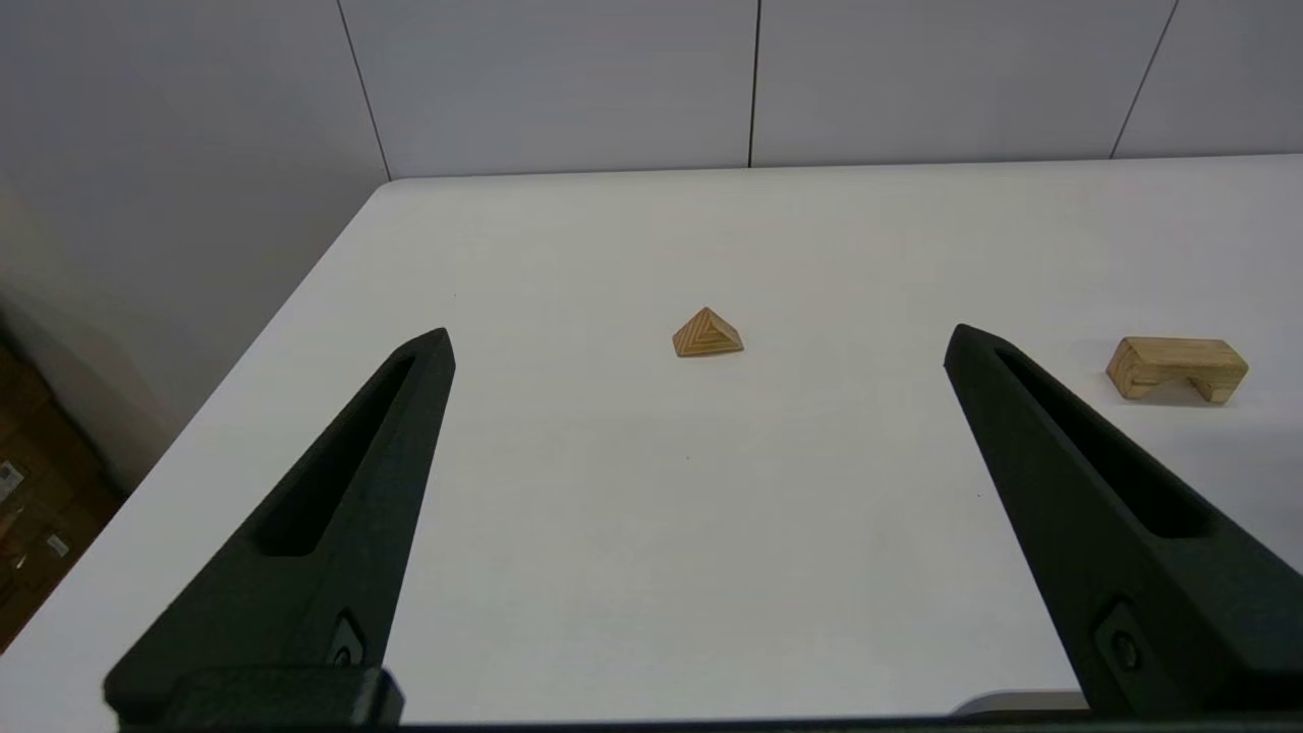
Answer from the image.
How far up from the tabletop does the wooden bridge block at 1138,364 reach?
1.3 in

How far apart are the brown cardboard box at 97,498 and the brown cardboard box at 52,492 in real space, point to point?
3.4 in

